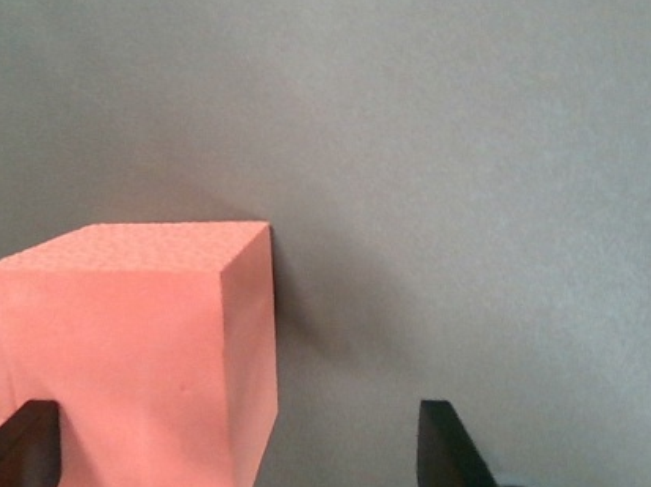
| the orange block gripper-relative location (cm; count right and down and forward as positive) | -2.2, -3.5, -2.2 |
